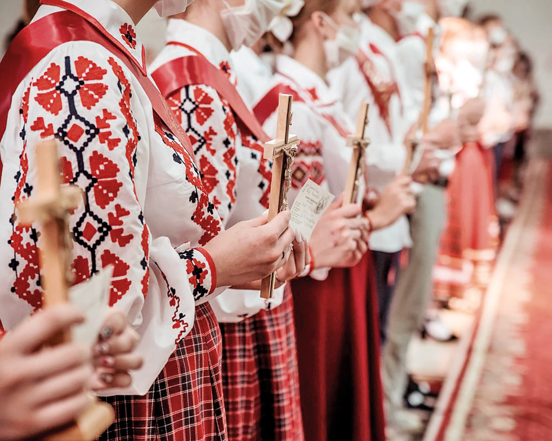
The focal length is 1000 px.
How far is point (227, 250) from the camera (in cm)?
131.7
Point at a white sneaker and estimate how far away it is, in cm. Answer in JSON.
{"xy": [405, 422], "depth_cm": 287.1}
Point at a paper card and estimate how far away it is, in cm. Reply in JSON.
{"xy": [91, 305], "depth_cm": 102.4}
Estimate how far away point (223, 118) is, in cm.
154.3
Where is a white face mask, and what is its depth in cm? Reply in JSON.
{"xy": [340, 44], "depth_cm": 210.7}
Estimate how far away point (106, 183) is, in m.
1.17
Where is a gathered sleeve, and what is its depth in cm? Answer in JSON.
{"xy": [108, 200], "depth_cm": 117.4}
